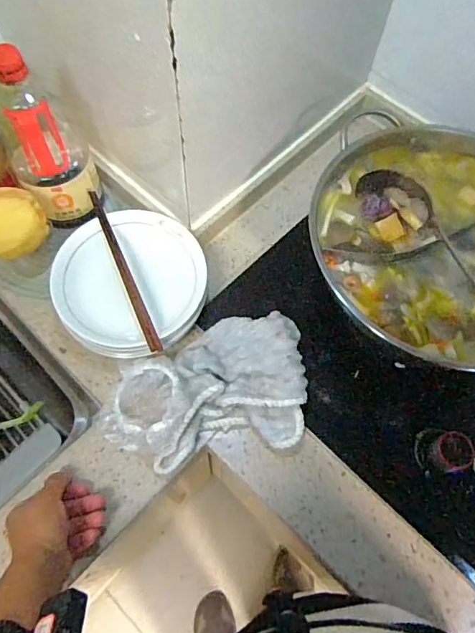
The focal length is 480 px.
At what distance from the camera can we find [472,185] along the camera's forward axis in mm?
589

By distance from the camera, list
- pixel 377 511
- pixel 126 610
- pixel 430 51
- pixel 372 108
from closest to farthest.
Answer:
1. pixel 377 511
2. pixel 430 51
3. pixel 372 108
4. pixel 126 610

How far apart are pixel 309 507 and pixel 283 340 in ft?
0.64

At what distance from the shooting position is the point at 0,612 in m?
0.42

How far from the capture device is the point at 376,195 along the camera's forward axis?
576 mm

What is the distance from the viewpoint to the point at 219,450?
0.60 metres

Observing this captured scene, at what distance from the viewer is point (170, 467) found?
22.46 inches

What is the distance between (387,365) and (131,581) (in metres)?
0.91

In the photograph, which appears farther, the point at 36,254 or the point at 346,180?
the point at 36,254

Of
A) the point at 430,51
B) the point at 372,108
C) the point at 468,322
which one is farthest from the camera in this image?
the point at 372,108

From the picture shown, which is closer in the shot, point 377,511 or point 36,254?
point 377,511

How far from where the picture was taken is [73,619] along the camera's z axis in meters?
0.38

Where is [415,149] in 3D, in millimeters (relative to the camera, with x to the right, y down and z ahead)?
(227, -214, 599)

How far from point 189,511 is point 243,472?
725 millimetres

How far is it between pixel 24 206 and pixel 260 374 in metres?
0.35

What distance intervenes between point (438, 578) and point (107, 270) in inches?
20.87

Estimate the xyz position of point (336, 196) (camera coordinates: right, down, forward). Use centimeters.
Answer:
(12.1, -14.8, 58.0)

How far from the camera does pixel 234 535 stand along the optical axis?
4.002 ft

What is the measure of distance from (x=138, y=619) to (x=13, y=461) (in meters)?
0.74

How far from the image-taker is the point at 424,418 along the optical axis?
601 mm

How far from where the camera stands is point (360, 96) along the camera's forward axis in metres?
0.78

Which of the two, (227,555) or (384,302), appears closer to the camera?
(384,302)

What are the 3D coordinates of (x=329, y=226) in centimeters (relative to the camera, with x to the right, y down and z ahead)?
(11.0, -10.7, 56.5)
